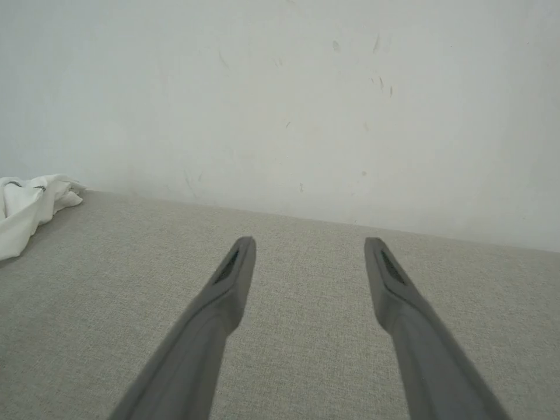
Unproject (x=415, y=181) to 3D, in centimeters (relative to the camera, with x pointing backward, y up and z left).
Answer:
(-54.0, 5.5, -26.5)

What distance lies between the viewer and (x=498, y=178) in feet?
1.613

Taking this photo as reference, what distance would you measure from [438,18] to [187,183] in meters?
0.585

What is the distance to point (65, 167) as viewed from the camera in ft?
2.579

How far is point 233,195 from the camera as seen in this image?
0.679 meters

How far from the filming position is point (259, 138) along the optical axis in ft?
1.936

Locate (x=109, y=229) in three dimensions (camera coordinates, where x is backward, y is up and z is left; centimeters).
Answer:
(-44.7, -2.9, 24.7)

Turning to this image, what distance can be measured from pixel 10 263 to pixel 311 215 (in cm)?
48.4

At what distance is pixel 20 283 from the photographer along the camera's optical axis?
34.6cm

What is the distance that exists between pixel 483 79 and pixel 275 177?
41.4 centimetres

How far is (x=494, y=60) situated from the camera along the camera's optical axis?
0.406m

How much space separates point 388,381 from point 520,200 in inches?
18.99

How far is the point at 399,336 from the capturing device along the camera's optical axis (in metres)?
0.069

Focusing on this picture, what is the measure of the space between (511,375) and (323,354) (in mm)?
168

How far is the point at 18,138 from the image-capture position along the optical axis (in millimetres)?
779

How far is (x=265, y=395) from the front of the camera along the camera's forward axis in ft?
0.749

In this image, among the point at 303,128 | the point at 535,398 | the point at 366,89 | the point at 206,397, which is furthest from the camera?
the point at 303,128

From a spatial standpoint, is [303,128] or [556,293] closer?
[556,293]

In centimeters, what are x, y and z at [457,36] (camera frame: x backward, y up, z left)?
(-40.6, 26.5, -26.8)

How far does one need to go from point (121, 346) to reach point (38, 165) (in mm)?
767

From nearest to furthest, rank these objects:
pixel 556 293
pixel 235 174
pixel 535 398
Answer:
1. pixel 535 398
2. pixel 556 293
3. pixel 235 174

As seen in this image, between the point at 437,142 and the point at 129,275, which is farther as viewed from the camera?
the point at 437,142

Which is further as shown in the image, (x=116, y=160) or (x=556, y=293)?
(x=116, y=160)
